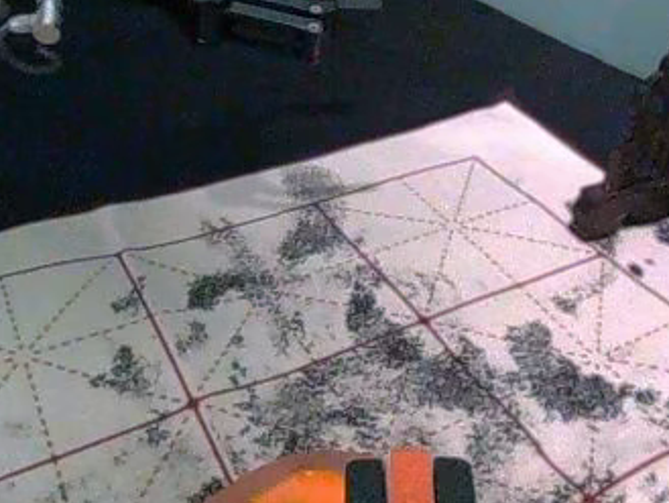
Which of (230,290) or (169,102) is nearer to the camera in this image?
(230,290)

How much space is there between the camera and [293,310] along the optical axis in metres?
0.334

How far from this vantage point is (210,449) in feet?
0.908

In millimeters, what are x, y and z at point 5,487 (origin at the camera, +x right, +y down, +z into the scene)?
(-106, 76, 265)

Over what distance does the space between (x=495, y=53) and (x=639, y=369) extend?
1.006ft

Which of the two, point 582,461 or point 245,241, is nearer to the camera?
point 582,461

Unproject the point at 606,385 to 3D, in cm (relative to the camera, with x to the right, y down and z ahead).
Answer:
(10.3, 5.1, 29.9)

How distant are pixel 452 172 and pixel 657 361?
155 millimetres

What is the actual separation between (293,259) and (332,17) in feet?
0.360

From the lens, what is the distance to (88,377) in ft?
0.993

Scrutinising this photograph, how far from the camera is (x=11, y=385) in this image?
0.300 m

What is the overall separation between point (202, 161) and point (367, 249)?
0.378 ft

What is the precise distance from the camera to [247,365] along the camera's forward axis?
309mm

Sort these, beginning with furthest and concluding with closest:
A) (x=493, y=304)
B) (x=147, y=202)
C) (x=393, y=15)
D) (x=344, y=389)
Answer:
(x=393, y=15) → (x=147, y=202) → (x=493, y=304) → (x=344, y=389)

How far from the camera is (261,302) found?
338 millimetres

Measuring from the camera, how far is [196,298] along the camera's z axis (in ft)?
1.113

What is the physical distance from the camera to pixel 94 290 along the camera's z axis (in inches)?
13.47
